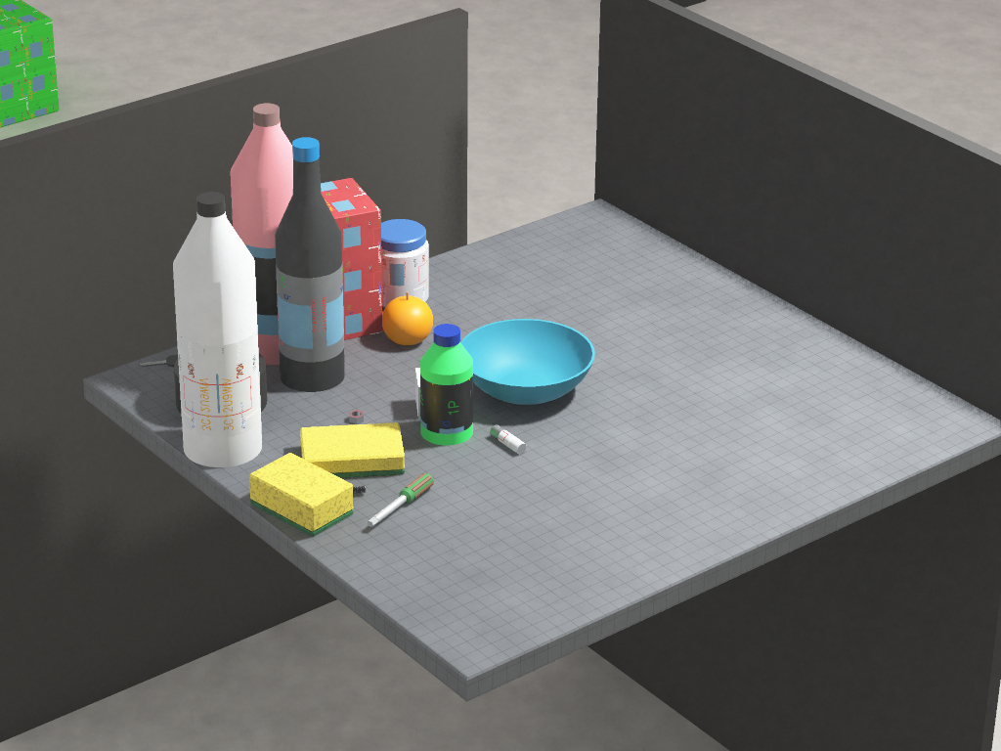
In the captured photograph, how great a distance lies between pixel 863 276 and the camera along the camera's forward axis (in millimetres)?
3200

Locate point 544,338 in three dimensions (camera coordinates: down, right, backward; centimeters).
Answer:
(-4.3, 5.3, -318.0)

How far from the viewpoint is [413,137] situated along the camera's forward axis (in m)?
3.750

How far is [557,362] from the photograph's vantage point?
316.7cm

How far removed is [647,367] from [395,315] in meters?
0.305

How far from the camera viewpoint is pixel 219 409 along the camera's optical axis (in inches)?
115.97

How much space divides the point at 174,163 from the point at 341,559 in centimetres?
86.5

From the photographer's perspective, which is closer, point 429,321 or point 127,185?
point 429,321

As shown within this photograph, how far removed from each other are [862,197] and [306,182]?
658 millimetres

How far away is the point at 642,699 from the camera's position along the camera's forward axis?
12.555 ft

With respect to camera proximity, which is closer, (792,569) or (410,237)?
(410,237)

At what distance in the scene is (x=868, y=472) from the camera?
2.987m

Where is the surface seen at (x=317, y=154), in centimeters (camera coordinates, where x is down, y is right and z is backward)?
(-24.7, -20.5, -300.9)

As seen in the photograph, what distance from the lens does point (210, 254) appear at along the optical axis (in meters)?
2.866

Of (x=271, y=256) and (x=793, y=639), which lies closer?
(x=271, y=256)

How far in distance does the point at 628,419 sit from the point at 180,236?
2.563 ft

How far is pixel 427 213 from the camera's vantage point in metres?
3.827
